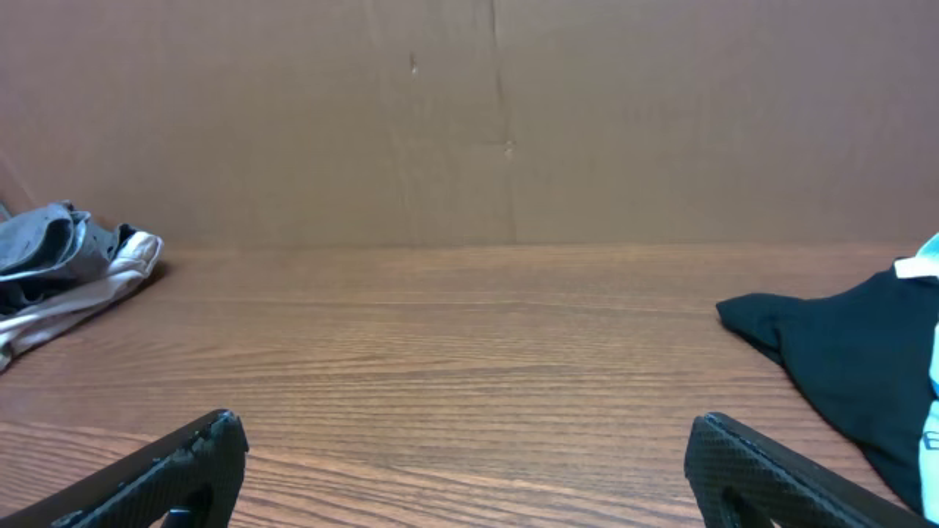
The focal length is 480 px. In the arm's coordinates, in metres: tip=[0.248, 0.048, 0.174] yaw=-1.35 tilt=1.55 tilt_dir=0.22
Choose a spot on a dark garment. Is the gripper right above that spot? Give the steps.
Dark garment: pixel (848, 339)
Going straight down, the gripper lands: below the image
Gap right in the image: about 0.270 m
Gap up in the image: about 0.224 m
Image right, in the arm's axes = (cos(yaw), sin(yaw)) = (cos(-1.35), sin(-1.35)) = (0.219, -0.976)
Image up, in the arm's axes = (-sin(yaw), cos(yaw)) = (0.976, 0.219)
Move = gap right * image right + gap up * image up = 0.270 * (0.219, -0.976) + 0.224 * (0.976, 0.219) = (0.278, -0.214) m
Target = tip + move = (0.248, 0.048) + (0.278, -0.214) = (0.526, -0.166) m
Length of the move = sqrt(0.278^2 + (-0.214)^2) = 0.351 m
Lined up (within 0.02 m)? 0.351 >= 0.02, so no
